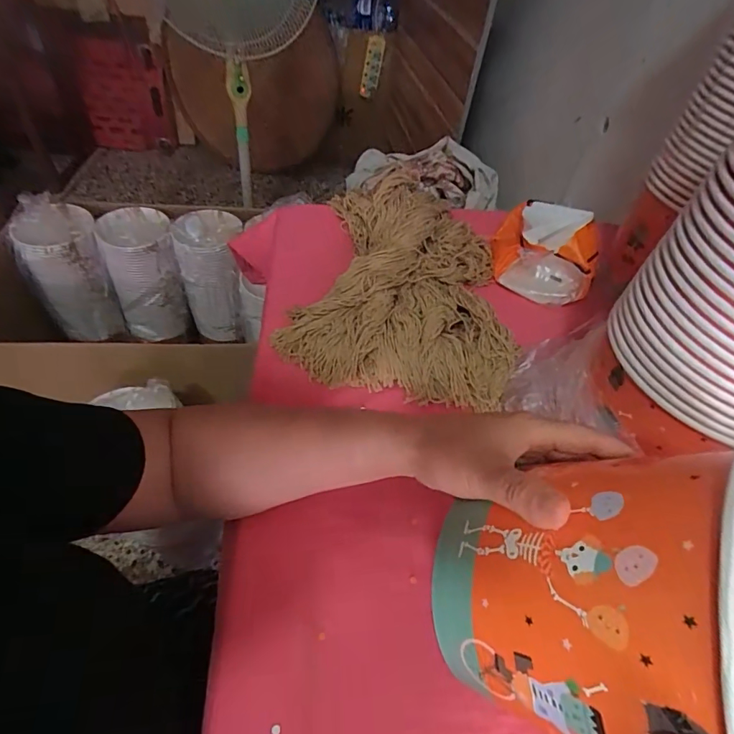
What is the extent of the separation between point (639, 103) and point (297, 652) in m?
1.068

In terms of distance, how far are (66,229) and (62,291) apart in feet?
0.567

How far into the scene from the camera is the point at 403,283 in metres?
0.505

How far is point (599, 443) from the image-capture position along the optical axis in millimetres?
268

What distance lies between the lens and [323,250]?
655 mm

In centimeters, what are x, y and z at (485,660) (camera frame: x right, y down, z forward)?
(5.7, 14.1, 22.3)

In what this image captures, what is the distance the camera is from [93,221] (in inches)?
41.82

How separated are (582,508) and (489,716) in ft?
0.605

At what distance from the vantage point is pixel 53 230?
1030 millimetres

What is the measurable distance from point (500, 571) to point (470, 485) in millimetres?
46

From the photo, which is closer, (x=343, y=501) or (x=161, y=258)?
(x=343, y=501)

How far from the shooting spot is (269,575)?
13.05 inches

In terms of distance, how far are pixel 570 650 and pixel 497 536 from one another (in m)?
0.056

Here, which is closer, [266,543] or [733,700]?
[733,700]

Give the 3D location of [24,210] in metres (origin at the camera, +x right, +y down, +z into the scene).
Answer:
(-0.747, -0.342, 1.008)

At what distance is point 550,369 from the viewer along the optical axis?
1.436 feet

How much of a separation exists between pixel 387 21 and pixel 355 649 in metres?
2.472

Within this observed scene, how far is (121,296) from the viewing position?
1179 mm

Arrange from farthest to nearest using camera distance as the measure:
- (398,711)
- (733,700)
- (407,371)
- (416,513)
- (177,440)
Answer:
(407,371) > (416,513) > (177,440) > (398,711) > (733,700)

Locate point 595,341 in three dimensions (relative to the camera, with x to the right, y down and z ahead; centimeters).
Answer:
(19.9, -2.2, 40.3)

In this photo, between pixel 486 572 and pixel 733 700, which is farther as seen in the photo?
pixel 486 572

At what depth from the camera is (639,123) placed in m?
0.904

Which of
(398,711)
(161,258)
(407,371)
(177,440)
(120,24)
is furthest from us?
(120,24)
